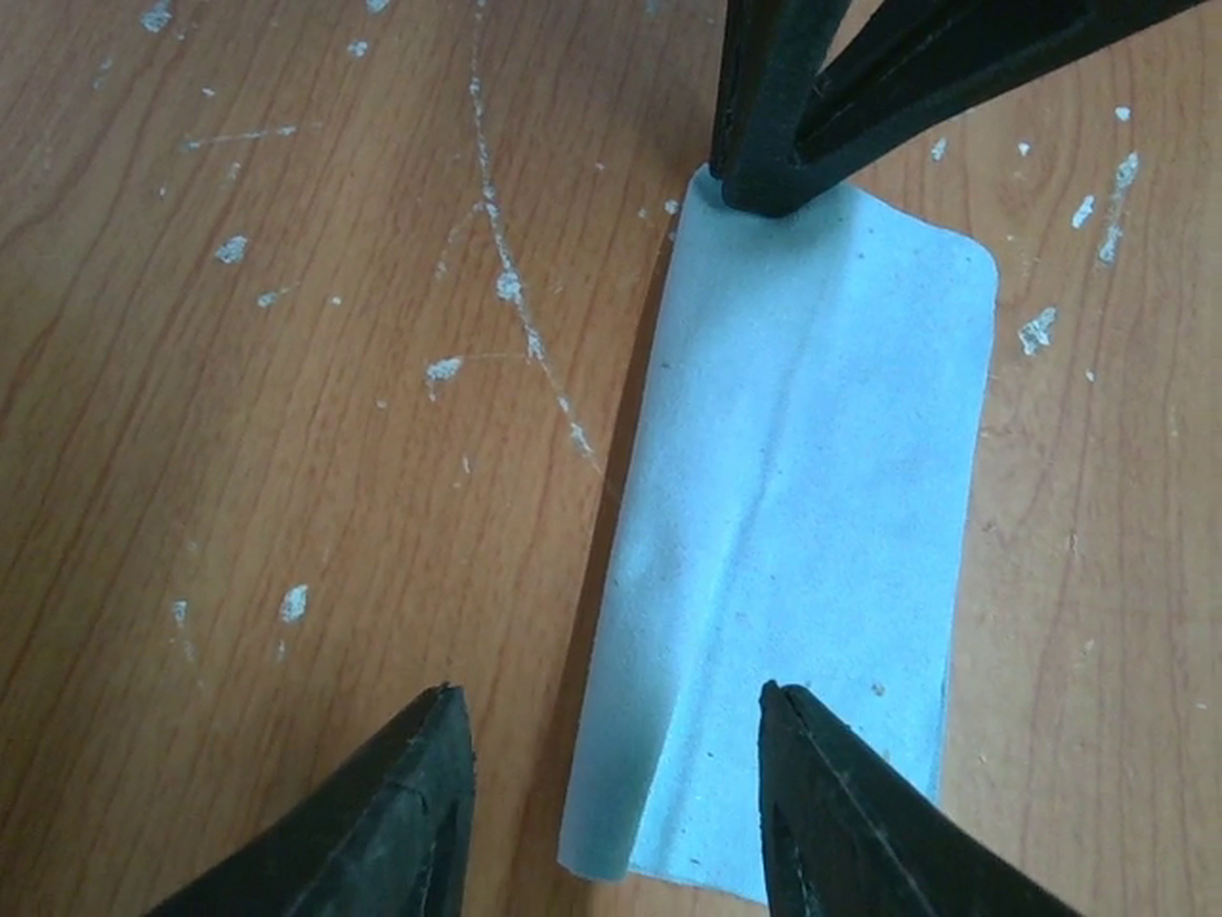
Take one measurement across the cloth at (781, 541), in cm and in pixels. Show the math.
True span: about 6.4 cm
Edges: (621, 515), (956, 571)
Span in the image = sqrt((956 - 621)^2 + (571 - 515)^2) = 340 px
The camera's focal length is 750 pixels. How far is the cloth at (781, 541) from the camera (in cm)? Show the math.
Distance = focal length * true span / span in the image = 750 * 6.4 / 340 = 14.1 cm
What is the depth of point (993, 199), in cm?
16.4
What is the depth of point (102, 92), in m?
0.14
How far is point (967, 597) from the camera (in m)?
0.14
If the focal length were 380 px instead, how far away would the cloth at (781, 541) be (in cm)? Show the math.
Distance = focal length * true span / span in the image = 380 * 6.4 / 340 = 7.2 cm
